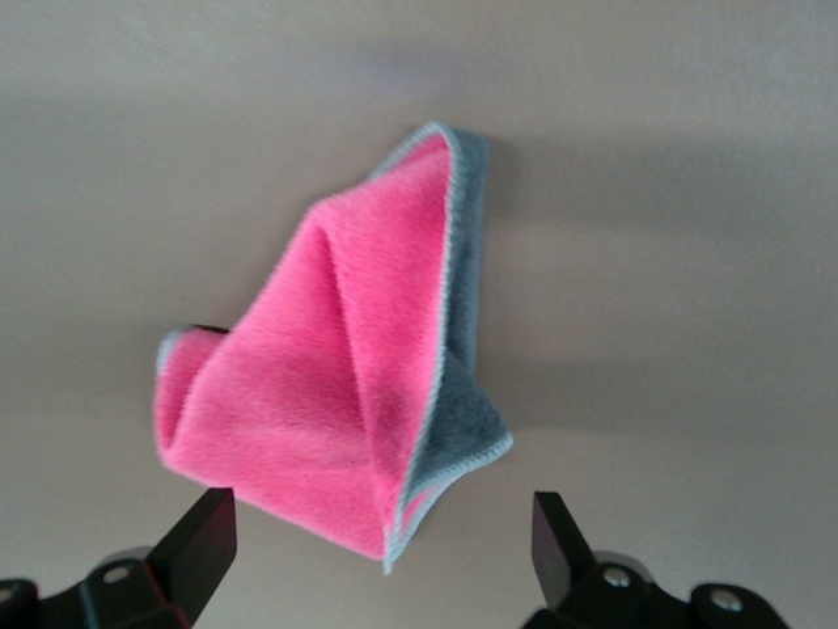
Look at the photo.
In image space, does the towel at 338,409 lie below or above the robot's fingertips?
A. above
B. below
A

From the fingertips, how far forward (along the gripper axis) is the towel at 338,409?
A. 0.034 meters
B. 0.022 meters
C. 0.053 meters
C

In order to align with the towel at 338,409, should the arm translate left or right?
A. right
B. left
B

